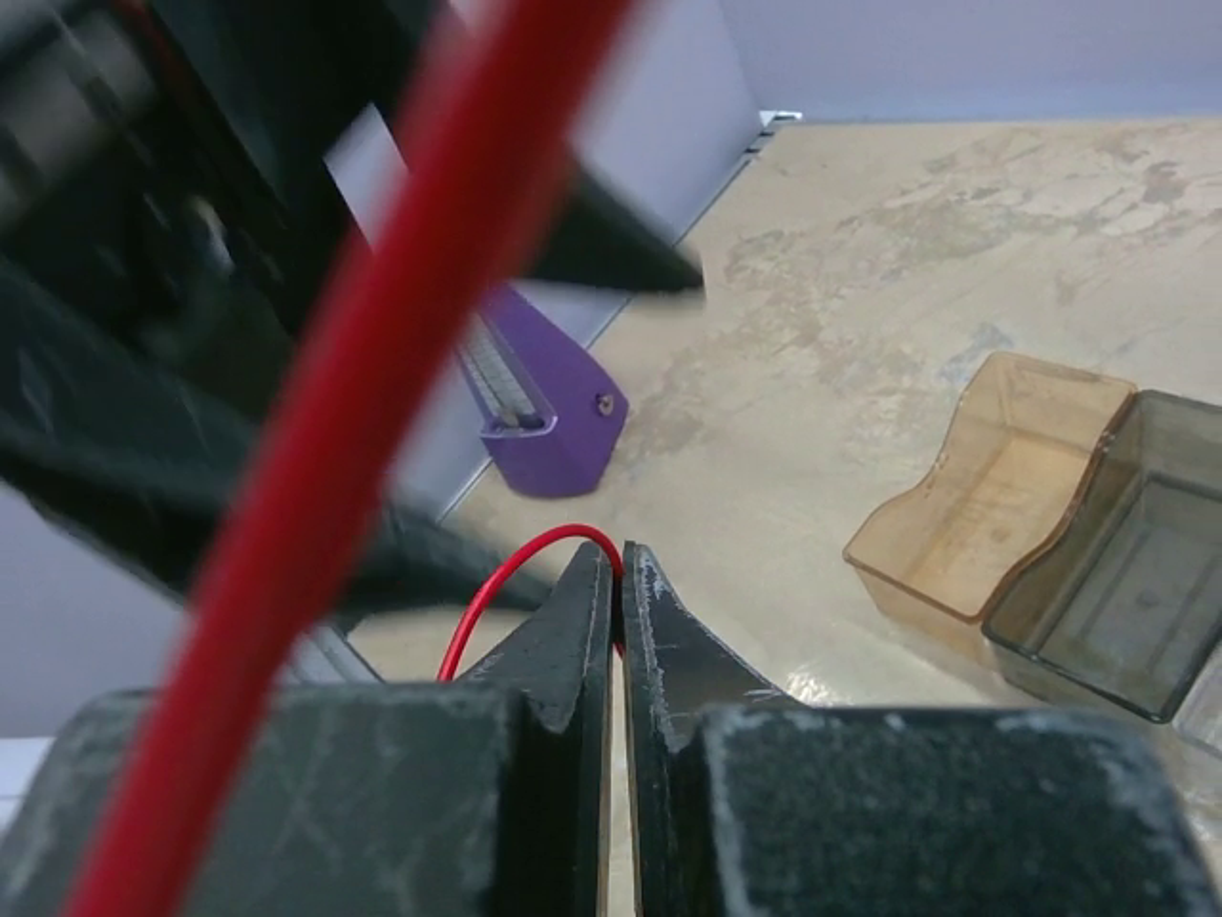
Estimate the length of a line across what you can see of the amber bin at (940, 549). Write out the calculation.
Real span ≈ 16.6 cm
Edges: (902, 619), (1062, 368)
Apparent span = sqrt((1062 - 902)^2 + (619 - 368)^2) = 298 px
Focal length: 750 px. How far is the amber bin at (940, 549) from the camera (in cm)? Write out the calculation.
Depth = focal length * real span / apparent span = 750 * 16.6 / 298 = 41.8 cm
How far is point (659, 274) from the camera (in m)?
0.191
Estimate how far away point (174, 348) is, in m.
0.151
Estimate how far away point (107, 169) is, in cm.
13.9
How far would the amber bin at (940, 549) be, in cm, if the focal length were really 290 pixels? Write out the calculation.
Depth = focal length * real span / apparent span = 290 * 16.6 / 298 = 16.2 cm
